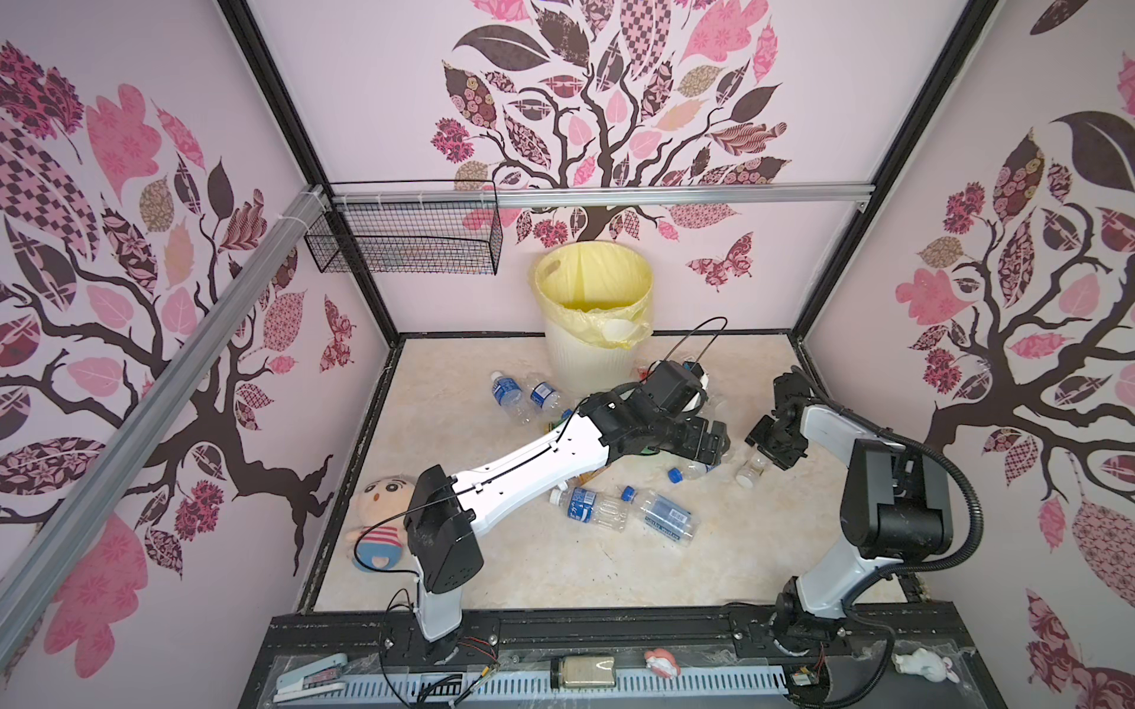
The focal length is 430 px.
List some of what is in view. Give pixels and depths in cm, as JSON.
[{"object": "beige rectangular box", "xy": [575, 669], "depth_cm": 69.0}, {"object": "black wire basket", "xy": [372, 226], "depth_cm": 96.0}, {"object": "pink white small toy", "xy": [661, 663], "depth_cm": 68.4}, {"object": "white plush toy", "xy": [923, 663], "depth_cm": 70.3}]
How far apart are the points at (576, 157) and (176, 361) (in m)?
0.76
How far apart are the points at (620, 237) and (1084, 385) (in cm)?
83.1
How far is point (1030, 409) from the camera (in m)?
0.65
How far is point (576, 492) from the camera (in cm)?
86.9
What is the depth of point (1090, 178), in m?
0.57
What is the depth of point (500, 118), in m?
0.83
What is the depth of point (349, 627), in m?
0.78
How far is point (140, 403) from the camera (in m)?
0.54
